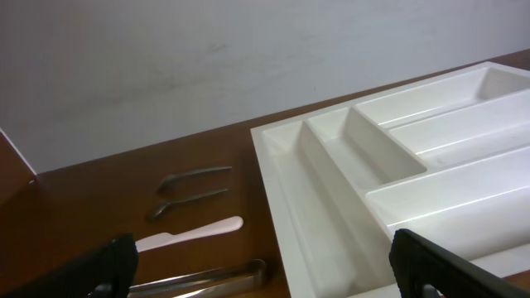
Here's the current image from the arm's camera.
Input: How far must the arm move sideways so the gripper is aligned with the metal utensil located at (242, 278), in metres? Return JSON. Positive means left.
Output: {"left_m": 0.024}
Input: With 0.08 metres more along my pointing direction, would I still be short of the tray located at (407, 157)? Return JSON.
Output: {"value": true}
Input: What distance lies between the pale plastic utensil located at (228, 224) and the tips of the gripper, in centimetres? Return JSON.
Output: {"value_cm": 26.0}
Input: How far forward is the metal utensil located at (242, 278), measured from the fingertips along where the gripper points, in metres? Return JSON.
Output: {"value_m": 0.114}
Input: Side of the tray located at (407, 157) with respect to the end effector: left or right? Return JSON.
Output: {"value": "right"}
